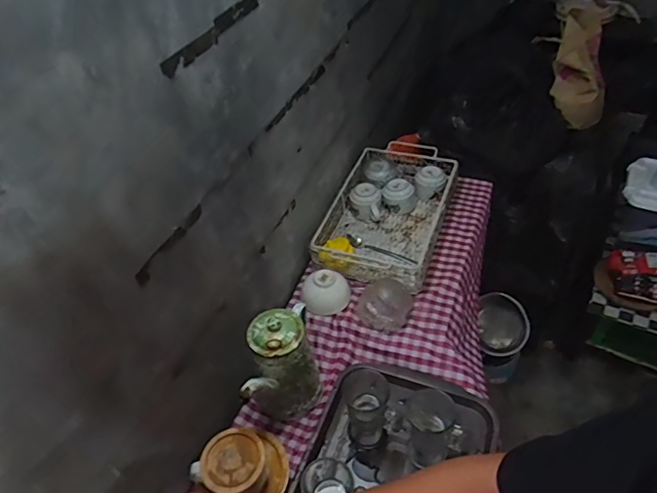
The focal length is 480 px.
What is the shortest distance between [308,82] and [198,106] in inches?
15.29

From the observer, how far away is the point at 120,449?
0.63 metres

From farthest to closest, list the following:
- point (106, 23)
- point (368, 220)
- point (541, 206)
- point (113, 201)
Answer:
1. point (541, 206)
2. point (368, 220)
3. point (113, 201)
4. point (106, 23)

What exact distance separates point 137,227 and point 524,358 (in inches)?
60.46

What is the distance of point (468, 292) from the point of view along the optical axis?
1.12m

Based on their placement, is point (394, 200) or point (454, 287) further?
point (394, 200)

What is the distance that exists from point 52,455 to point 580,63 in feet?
5.25

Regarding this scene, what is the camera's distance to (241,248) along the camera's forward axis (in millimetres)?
838

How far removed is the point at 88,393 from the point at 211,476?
26.6cm

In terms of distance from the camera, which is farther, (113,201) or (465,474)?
(113,201)

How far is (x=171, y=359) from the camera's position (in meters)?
0.71

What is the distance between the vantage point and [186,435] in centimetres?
74.9

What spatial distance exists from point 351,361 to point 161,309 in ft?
1.49

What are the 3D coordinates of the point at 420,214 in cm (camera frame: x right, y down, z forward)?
(24.1, -8.4, 126.3)

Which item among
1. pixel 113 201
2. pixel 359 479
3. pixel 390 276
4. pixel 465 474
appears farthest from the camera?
pixel 390 276

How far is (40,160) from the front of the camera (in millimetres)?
442

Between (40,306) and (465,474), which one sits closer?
(465,474)

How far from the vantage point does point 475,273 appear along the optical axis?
3.837ft

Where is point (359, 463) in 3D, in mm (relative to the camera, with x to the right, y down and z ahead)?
(60, 429, 949)

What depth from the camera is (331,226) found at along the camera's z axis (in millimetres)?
1235

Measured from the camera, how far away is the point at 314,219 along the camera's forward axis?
114.7cm

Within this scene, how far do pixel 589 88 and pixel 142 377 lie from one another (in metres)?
1.48

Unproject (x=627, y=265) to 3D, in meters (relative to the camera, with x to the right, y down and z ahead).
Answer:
(0.926, 0.058, 1.486)
